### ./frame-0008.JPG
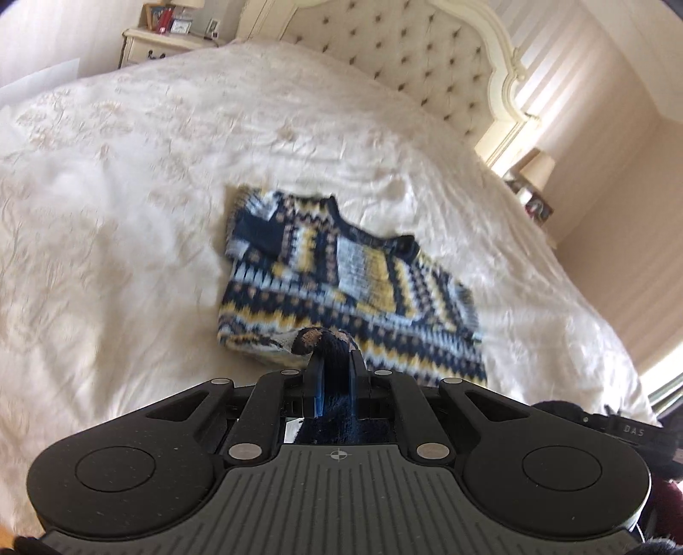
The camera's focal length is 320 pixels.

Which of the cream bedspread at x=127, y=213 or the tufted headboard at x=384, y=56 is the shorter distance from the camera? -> the cream bedspread
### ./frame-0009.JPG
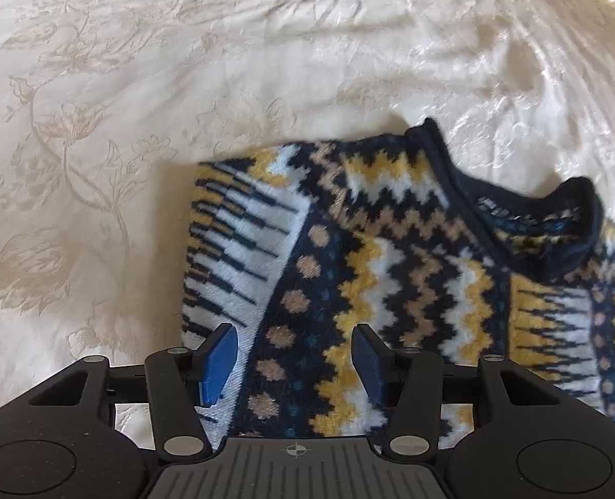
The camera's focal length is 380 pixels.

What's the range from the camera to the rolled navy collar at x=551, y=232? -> 25.0 centimetres
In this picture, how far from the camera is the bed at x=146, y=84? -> 24.0 centimetres
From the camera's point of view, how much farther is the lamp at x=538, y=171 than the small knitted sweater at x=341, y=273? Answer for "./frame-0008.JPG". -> 125.6 centimetres
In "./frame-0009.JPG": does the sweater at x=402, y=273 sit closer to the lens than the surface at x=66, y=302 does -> nope
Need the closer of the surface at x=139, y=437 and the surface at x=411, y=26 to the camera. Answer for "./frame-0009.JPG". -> the surface at x=139, y=437
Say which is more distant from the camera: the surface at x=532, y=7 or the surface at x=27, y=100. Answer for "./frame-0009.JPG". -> the surface at x=532, y=7
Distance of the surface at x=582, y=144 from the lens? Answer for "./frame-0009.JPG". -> 32.0 centimetres
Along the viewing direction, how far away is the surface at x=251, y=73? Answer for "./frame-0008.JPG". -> 84.1 centimetres
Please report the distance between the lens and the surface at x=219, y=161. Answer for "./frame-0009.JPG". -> 22.0 centimetres
